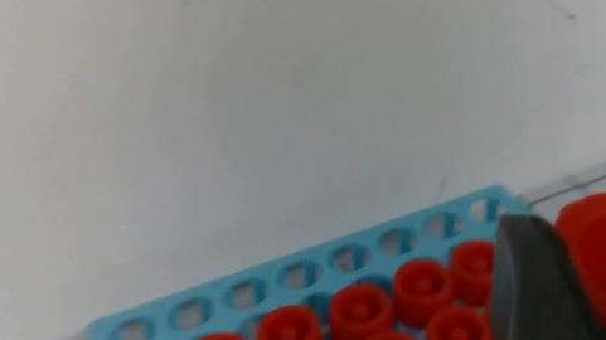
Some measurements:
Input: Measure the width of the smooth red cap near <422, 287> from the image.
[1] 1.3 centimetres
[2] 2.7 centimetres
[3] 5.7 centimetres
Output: 2
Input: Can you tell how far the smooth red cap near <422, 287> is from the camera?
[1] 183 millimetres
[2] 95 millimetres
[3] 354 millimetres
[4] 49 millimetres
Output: 3
